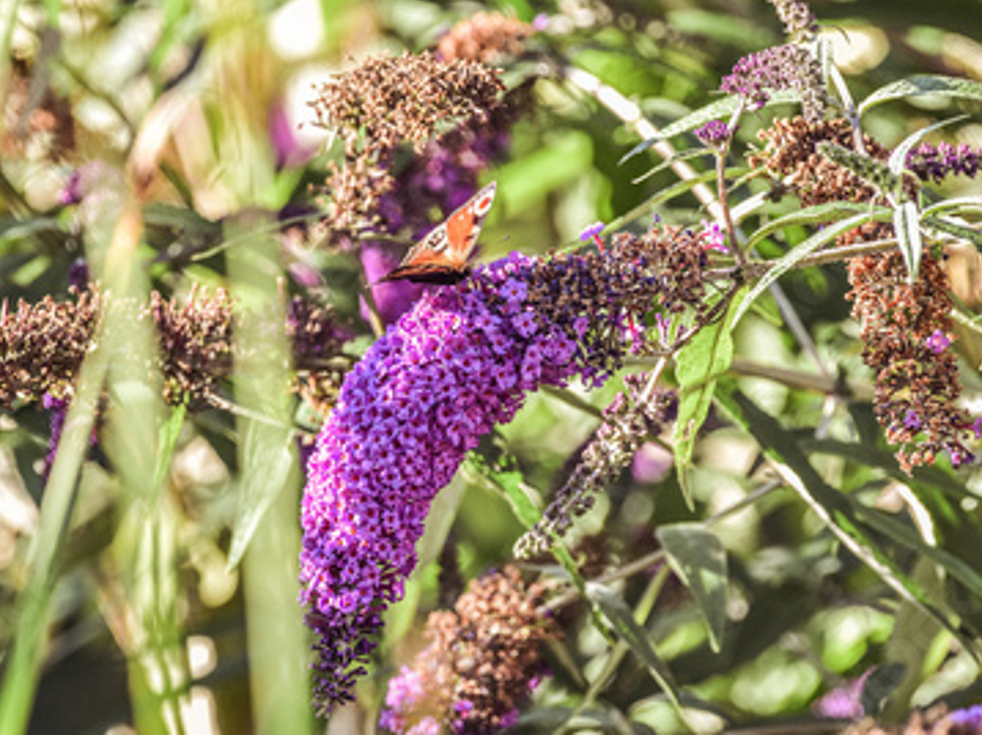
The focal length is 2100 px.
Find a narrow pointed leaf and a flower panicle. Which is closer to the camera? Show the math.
Narrow pointed leaf: pixel (700, 571), depth ≈ 62.7 cm
Flower panicle: pixel (884, 300), depth ≈ 53.1 cm
Comparison: 53.1 < 62.7
Answer: flower panicle
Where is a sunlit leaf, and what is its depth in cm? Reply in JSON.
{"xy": [953, 91], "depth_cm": 53.7}
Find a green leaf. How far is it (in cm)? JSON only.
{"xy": [698, 388], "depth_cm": 56.0}
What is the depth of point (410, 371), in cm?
53.5
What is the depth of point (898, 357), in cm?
52.5
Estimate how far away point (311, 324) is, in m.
0.65
